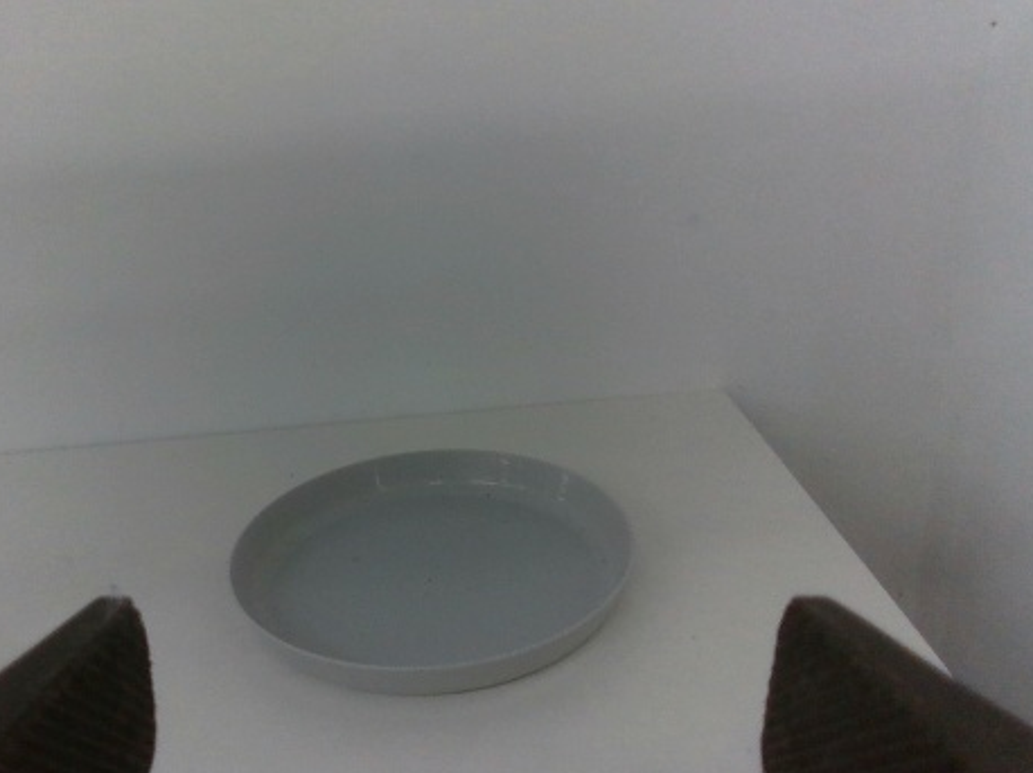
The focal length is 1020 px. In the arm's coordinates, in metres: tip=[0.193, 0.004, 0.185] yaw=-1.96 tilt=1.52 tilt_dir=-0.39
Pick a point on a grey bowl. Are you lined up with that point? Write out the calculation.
Grey bowl: pixel (434, 569)
Where the gripper would land if it went straight down: below the picture
Offset right in the picture ~ -0.003 m
Offset up in the picture ~ 0.320 m
Picture right, in the arm's axes = (cos(yaw), sin(yaw)) = (cos(-1.96), sin(-1.96)) = (-0.379, -0.925)
Picture up, in the arm's axes = (-sin(yaw), cos(yaw)) = (0.925, -0.379)
Move = offset right * picture right + offset up * picture up = -0.003 * (-0.379, -0.925) + 0.320 * (0.925, -0.379) = (0.297, -0.119) m
Goal = tip + move = (0.193, 0.004) + (0.297, -0.119) = (0.490, -0.115) m
Distance to move = sqrt(0.297**2 + (-0.119)**2) = 0.320 m
Lined up (within 0.02 m)? 0.320 >= 0.02, so no
